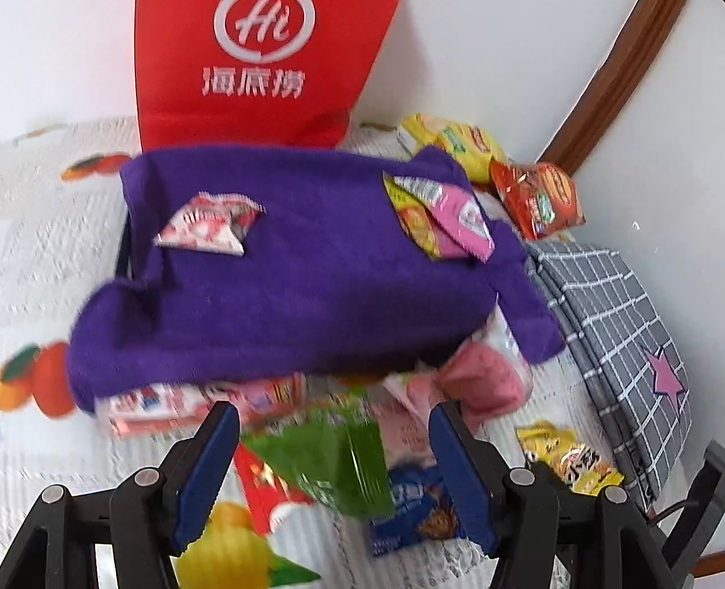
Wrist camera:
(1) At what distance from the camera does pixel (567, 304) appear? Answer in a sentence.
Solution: Looking through the camera, pixel (567, 304) is about 321 mm away.
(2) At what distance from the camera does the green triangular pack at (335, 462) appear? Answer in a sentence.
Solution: Looking through the camera, the green triangular pack at (335, 462) is about 120 mm away.
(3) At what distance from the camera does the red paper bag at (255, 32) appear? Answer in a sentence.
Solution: Looking through the camera, the red paper bag at (255, 32) is about 225 mm away.
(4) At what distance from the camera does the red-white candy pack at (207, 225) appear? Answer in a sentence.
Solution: Looking through the camera, the red-white candy pack at (207, 225) is about 237 mm away.
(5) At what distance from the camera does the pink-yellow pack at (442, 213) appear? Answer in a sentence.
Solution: Looking through the camera, the pink-yellow pack at (442, 213) is about 266 mm away.
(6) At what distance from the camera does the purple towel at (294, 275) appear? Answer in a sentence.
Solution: Looking through the camera, the purple towel at (294, 275) is about 252 mm away.
